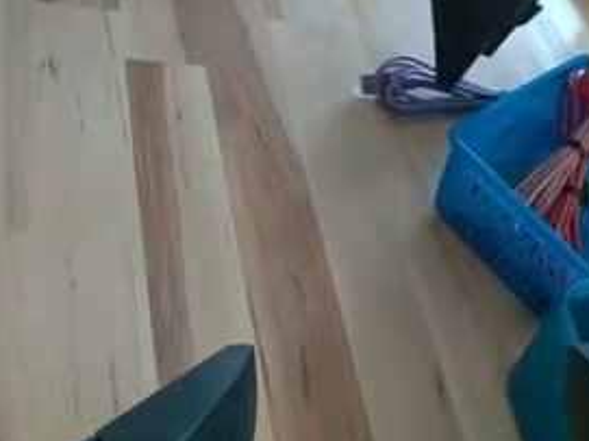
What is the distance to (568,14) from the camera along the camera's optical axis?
56.0 cm

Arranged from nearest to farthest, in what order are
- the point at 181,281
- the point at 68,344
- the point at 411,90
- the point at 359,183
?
the point at 68,344
the point at 181,281
the point at 359,183
the point at 411,90

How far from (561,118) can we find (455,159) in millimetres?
94

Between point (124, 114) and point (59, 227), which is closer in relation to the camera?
point (59, 227)

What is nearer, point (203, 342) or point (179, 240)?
point (203, 342)

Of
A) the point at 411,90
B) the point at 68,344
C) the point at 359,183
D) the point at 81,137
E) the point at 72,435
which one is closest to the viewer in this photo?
the point at 72,435

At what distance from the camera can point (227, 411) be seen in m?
0.09

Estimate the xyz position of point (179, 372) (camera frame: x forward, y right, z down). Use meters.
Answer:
(0.295, -0.047, 0.063)

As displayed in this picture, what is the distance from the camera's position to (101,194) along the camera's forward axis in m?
0.34

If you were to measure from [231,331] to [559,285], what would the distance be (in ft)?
0.53

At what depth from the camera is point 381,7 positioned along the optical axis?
493mm

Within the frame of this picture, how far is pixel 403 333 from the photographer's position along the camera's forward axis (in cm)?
33.5

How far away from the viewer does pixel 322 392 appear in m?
0.30

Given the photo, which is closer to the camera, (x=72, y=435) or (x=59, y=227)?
(x=72, y=435)

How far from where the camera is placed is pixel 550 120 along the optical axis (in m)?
0.41

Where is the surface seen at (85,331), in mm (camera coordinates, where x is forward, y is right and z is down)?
(295, -84, 46)

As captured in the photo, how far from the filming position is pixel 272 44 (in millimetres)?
437

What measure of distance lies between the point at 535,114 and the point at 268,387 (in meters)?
0.22

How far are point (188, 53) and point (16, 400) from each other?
0.721 feet

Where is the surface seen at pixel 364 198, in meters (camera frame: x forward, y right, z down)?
(0.381, 0.038, -0.012)

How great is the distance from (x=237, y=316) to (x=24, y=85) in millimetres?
161

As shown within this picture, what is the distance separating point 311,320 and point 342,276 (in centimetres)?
3.1

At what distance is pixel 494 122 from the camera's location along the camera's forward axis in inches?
14.70
